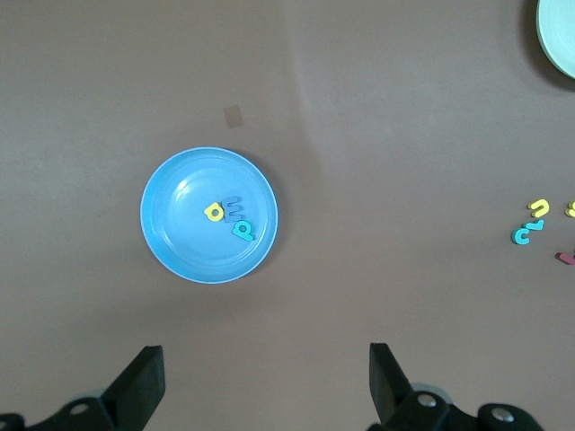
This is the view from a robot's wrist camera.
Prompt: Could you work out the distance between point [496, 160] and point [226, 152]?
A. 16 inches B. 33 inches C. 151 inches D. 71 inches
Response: A

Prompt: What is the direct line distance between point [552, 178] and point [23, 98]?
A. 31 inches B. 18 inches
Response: A

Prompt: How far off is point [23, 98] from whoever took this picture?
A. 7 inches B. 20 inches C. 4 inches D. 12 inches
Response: B

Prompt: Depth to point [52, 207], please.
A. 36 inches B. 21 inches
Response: B

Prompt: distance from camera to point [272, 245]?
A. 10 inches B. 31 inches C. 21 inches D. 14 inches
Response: C

